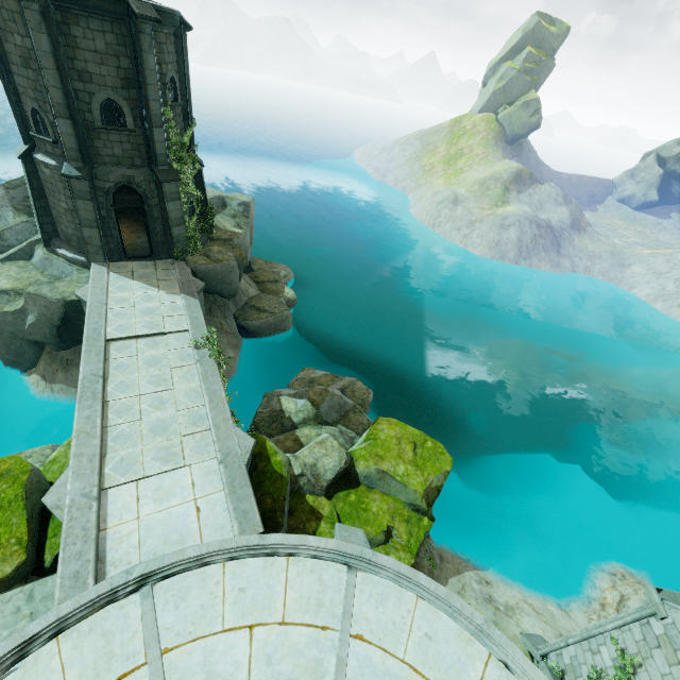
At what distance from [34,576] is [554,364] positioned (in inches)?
1454

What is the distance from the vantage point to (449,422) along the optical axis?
26.2 m

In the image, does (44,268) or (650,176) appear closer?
(44,268)

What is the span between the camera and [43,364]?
634 inches

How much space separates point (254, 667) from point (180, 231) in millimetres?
17182

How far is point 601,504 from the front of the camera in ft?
56.2

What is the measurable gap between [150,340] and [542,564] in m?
18.5

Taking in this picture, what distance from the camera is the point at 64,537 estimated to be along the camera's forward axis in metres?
7.62

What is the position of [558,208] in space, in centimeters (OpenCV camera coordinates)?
(2868, -1723, 4466)

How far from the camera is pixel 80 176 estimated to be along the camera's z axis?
46.2 ft

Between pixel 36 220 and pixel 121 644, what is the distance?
18289 millimetres

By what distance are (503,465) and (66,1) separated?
92.3 feet

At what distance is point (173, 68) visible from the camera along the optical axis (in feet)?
49.2

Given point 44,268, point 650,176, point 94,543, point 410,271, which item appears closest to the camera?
point 94,543

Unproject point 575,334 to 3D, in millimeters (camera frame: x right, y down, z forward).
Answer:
(24638, -612, 35594)

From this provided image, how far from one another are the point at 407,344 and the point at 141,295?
88.4 feet

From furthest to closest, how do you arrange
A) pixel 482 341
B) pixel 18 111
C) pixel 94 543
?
pixel 482 341 > pixel 18 111 > pixel 94 543

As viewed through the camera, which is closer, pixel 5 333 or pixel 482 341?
pixel 5 333

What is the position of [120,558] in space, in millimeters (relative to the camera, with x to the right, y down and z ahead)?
(-4961, 4937, 7688)

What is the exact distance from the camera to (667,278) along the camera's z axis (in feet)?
124

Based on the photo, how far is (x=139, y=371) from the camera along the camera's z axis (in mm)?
11844

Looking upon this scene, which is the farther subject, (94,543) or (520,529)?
(520,529)

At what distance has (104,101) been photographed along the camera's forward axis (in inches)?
528
